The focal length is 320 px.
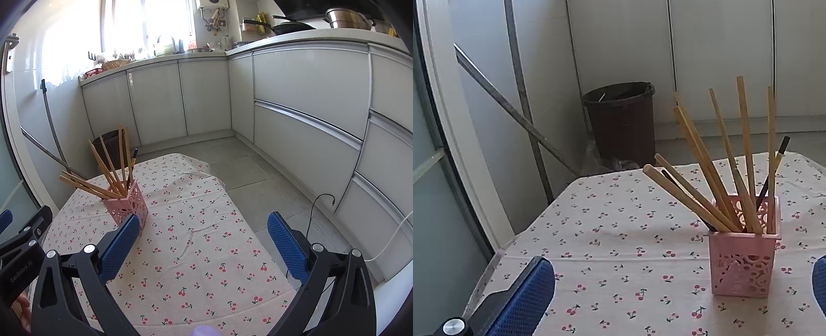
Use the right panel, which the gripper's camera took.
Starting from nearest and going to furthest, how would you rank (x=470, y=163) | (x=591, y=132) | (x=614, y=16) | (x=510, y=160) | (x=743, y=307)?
(x=743, y=307) < (x=470, y=163) < (x=510, y=160) < (x=614, y=16) < (x=591, y=132)

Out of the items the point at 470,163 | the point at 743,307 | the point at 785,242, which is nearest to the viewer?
the point at 743,307

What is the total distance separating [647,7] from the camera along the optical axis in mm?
1110

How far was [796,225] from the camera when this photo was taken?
0.402 metres

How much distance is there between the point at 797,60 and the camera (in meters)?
1.082

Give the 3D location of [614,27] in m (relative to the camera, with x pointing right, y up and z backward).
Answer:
(-0.039, 0.548, -1.171)

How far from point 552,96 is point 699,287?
2.873ft

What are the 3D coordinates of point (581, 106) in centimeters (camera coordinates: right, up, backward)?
(-16.5, 25.7, -132.9)

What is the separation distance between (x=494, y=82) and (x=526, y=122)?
0.182 metres

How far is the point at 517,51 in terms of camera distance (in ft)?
2.193

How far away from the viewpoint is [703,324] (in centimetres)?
31.4

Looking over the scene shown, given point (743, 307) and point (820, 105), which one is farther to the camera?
point (820, 105)

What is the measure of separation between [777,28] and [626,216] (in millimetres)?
1003

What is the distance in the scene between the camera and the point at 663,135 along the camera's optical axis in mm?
1368

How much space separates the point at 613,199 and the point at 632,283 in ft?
0.658

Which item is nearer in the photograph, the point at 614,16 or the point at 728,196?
the point at 728,196

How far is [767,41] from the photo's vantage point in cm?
107.7

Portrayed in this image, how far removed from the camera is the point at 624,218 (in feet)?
1.663

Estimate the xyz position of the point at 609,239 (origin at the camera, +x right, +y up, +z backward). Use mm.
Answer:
(-18, -107, -475)

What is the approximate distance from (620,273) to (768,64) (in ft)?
3.517

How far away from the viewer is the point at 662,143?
137.1 centimetres

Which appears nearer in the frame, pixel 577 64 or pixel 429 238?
pixel 429 238
